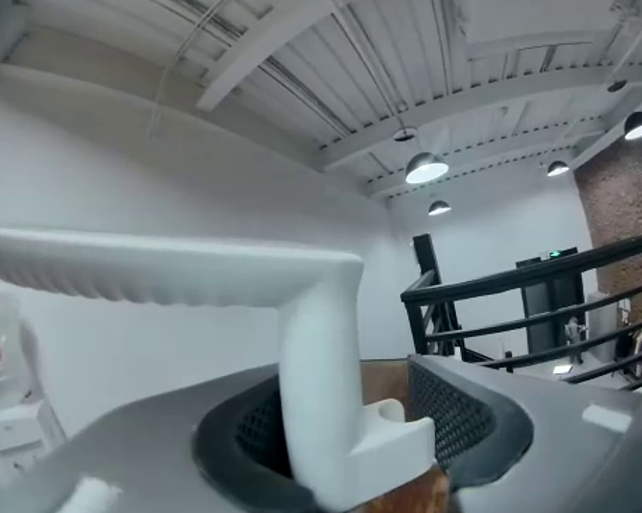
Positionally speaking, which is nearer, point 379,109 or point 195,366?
point 195,366

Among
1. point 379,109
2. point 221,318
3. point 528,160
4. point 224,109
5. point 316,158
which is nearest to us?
point 221,318

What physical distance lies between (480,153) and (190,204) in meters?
4.639

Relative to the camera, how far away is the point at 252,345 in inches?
65.57

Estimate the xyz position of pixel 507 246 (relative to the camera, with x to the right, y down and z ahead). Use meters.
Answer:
(4.610, -0.257, 4.024)

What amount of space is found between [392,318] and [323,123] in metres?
3.838

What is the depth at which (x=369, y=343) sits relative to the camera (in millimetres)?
3177

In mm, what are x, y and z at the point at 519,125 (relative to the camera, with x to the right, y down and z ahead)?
(3385, -2409, 2341)

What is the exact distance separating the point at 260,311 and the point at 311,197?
5.203ft

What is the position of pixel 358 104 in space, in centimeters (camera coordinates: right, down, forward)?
(37.7, -179.2, 213.0)

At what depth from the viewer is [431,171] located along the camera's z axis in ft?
6.551

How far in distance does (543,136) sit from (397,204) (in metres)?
3.882

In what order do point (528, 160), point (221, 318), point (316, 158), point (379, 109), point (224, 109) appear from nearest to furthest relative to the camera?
point (221, 318) < point (224, 109) < point (379, 109) < point (316, 158) < point (528, 160)

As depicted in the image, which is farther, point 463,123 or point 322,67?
point 463,123

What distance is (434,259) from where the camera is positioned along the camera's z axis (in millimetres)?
1738

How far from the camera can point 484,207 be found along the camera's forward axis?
13.973 ft

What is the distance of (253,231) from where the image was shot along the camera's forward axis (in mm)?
1941

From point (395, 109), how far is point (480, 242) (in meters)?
4.126

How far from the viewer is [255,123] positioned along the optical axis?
2060 millimetres

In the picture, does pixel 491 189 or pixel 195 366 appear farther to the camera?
pixel 491 189

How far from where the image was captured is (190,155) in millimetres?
1522

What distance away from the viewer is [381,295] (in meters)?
3.980

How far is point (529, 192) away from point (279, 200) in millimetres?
5810
